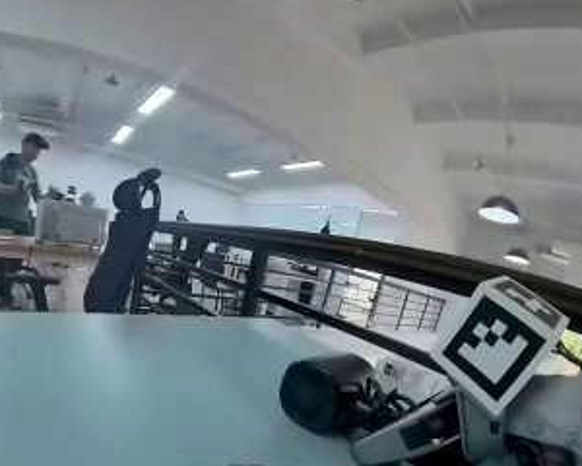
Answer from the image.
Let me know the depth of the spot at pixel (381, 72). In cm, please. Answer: About 391.7 cm
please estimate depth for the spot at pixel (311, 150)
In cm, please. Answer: About 332.5 cm
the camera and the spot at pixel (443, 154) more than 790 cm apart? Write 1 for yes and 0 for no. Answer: 0
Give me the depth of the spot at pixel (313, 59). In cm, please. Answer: About 321.9 cm
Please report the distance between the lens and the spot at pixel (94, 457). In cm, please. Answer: About 13.1 cm
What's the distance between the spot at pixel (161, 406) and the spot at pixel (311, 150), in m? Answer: About 3.296 m
